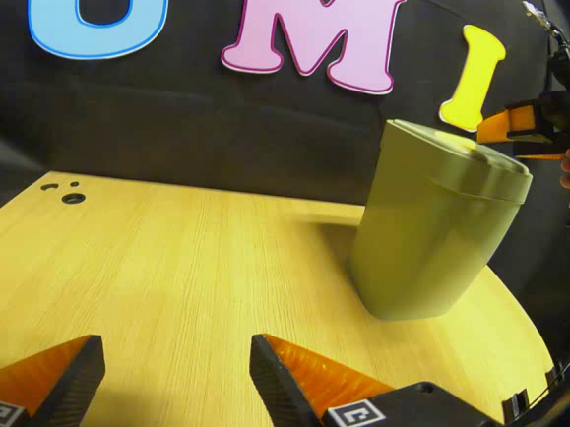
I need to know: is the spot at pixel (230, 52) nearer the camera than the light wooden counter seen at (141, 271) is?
no
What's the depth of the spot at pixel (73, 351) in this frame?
0.108m
